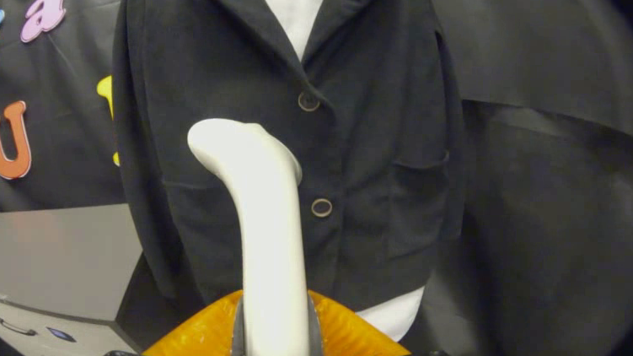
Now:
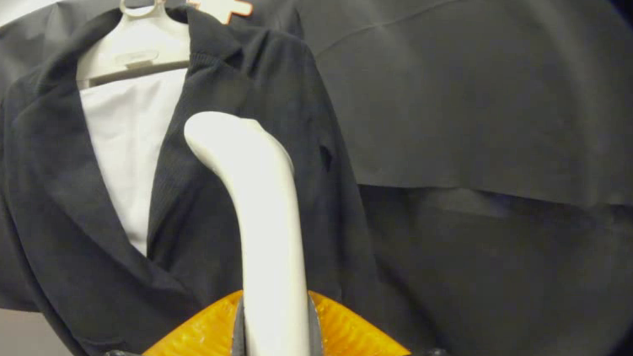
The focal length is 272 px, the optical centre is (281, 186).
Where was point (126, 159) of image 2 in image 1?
[287, 0]
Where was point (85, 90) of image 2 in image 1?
out of view
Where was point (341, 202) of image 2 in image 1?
[446, 79]
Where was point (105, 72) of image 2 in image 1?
out of view
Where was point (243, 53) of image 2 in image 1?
out of view
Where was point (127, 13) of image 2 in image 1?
out of view
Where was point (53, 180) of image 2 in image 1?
out of view
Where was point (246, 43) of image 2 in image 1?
out of view
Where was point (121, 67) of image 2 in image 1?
out of view
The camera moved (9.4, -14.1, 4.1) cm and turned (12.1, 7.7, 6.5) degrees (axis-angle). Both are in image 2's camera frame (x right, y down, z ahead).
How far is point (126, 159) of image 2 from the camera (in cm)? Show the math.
In image 1: (287, 0)
Lens distortion: too large to triangulate
Depth ≈ 21.5 cm
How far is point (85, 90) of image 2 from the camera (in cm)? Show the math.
In image 1: out of view, so can't triangulate
Depth ≈ 19.7 cm
